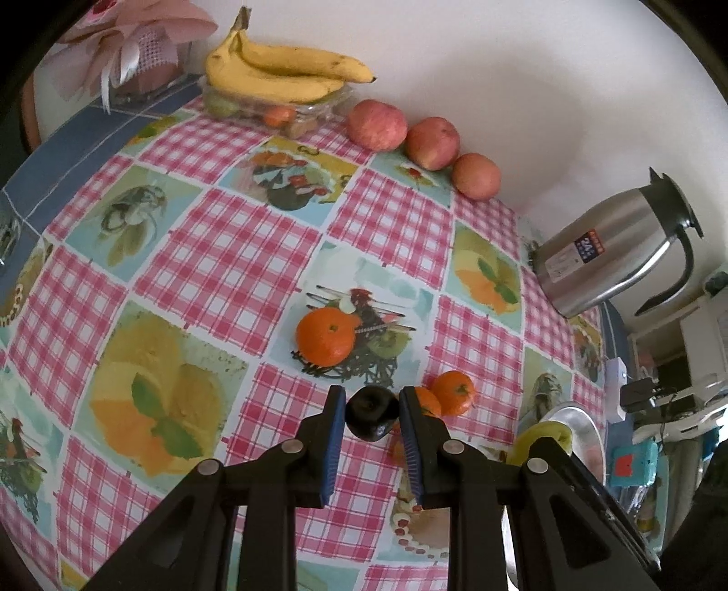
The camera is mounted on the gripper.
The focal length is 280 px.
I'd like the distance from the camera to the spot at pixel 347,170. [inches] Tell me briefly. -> Measured from the camera, the spot at pixel 347,170 is 11.2 in away.
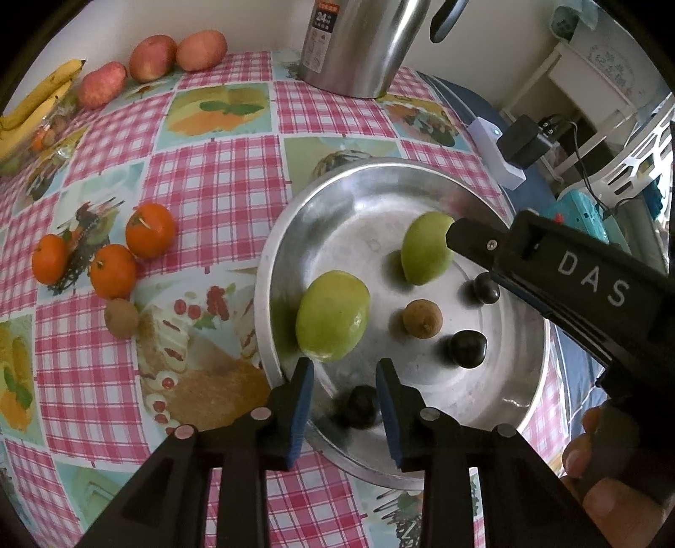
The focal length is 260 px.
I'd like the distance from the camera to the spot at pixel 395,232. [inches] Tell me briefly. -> Measured from the camera, the spot at pixel 395,232 is 7.7 in away.
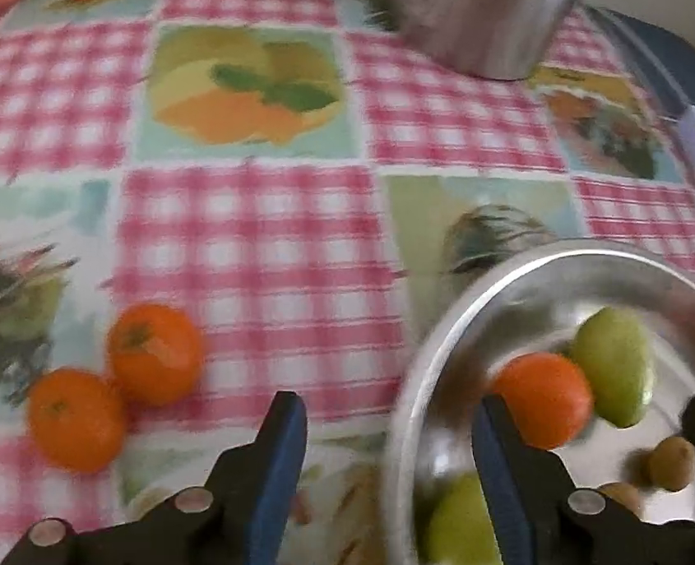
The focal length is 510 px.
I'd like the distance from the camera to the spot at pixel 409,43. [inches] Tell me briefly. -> Measured from the camera, the spot at pixel 409,43 is 12.4 in away.
